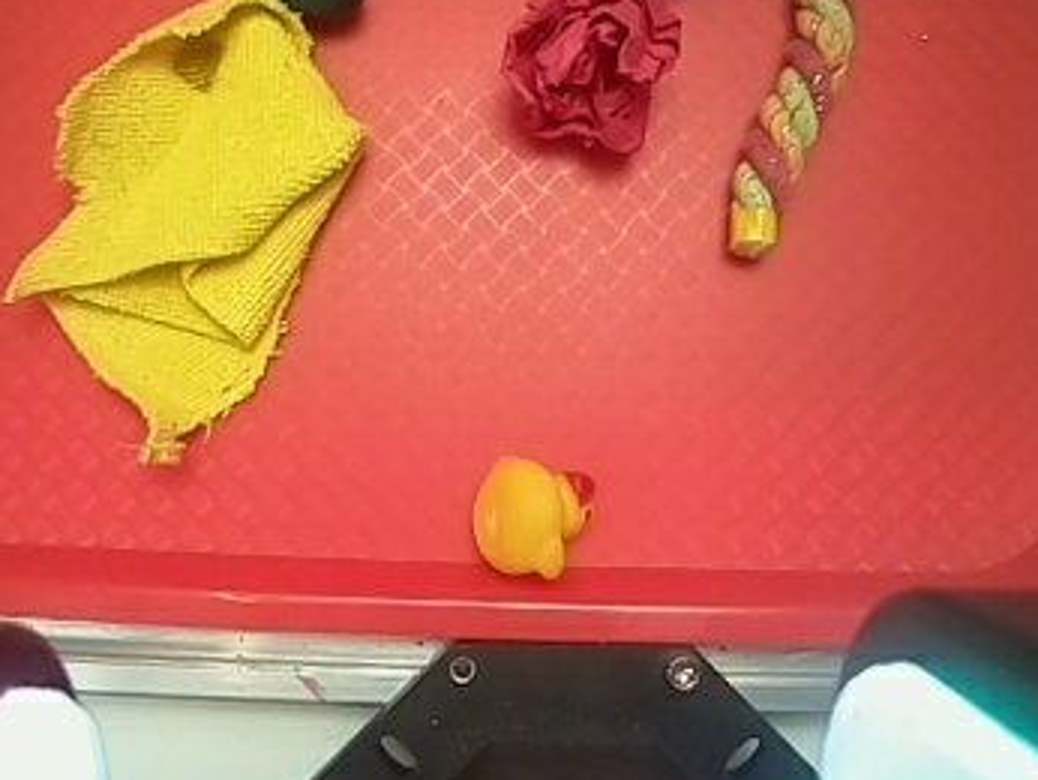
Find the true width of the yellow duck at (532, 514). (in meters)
0.029 meters
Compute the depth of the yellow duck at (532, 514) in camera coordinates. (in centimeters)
26.5 centimeters
